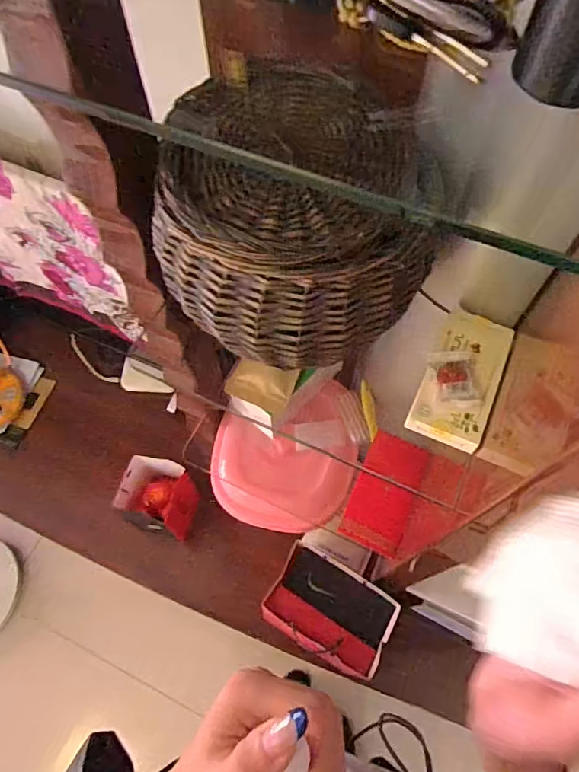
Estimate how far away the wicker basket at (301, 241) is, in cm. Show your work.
Edge pixels: (293, 65), (293, 370)
Physical size ≈ 27.6 cm
Size in pixels = 370 - 65 = 305 px
Focal length ≈ 500 px
Depth = focal length · physical size / size in pixels = 500 · 27.6 / 305 = 45.2 cm
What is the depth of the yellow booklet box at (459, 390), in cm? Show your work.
Edge pixels: (486, 318), (438, 442)
Physical size ≈ 13.5 cm
Size in pixels = √((486 - 438)² + (442 - 318)²) = 133 px
Depth = focal length · physical size / size in pixels = 500 · 13.5 / 133 = 50.8 cm
